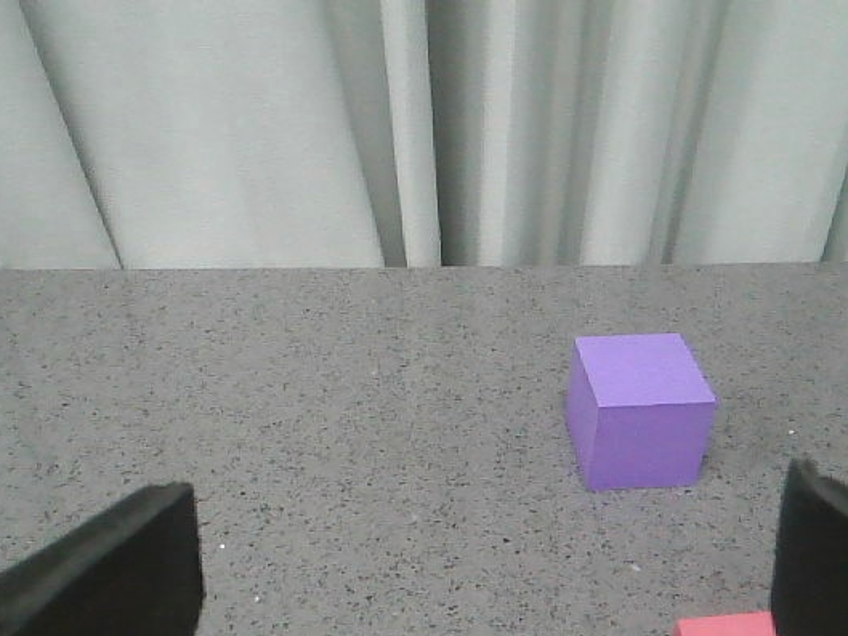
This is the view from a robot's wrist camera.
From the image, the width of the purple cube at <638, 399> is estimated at 8.3 centimetres.
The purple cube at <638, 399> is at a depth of 39.1 centimetres.
